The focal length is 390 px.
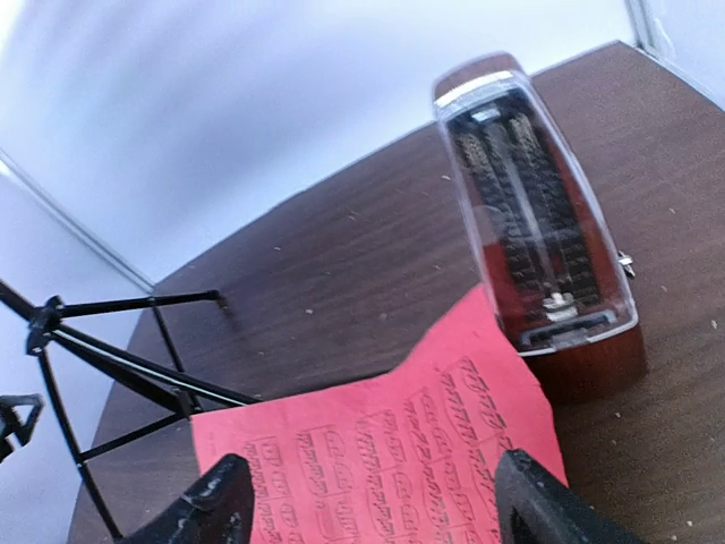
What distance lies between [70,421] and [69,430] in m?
0.497

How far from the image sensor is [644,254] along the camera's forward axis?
0.795 ft

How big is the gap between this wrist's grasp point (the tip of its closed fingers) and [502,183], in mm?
113

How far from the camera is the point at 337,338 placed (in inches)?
15.12

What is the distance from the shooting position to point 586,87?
1.299ft

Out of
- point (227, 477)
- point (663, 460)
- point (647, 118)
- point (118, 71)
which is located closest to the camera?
point (227, 477)

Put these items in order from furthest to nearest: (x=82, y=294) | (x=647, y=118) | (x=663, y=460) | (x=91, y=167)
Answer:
(x=82, y=294), (x=91, y=167), (x=647, y=118), (x=663, y=460)

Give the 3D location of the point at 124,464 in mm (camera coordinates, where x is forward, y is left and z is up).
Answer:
(473, 388, -311)

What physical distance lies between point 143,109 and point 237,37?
0.748 feet

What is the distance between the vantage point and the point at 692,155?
25.5cm

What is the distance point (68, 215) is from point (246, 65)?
630 millimetres

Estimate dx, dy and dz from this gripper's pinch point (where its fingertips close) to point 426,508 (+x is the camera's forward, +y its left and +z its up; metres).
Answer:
(0.126, -0.037, -0.103)

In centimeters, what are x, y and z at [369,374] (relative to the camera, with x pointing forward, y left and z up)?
(33.2, -0.2, -9.3)

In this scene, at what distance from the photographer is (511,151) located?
0.132 m

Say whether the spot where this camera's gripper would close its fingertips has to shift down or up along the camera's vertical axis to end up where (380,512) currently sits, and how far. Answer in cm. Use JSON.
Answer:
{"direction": "down", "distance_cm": 11.8}

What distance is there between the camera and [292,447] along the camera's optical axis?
0.270 metres

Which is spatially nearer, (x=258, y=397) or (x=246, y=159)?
(x=258, y=397)

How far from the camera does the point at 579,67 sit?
42.9 cm

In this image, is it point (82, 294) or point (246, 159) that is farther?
point (82, 294)

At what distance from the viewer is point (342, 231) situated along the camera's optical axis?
50.1 cm

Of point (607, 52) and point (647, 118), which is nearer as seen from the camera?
point (647, 118)

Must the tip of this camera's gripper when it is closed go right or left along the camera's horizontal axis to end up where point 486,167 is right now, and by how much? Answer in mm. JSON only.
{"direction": "right", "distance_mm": 44}

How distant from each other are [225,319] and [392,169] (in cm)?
32.7

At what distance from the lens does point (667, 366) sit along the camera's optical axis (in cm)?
18.9

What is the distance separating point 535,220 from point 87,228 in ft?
3.259

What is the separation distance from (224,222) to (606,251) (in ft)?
2.345

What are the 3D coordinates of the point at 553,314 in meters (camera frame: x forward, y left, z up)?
(0.177, -0.093, -0.023)
